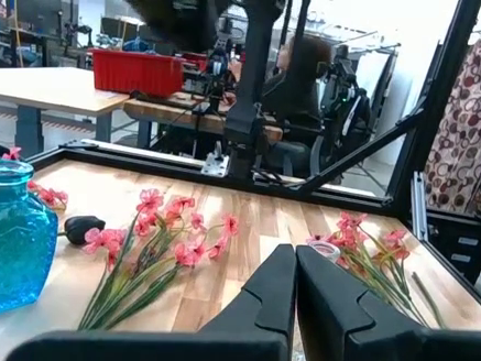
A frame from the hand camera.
(1) gap between jaw tips and the small teal vase?
Options: 60.1 cm | 29.3 cm
Solution: 29.3 cm
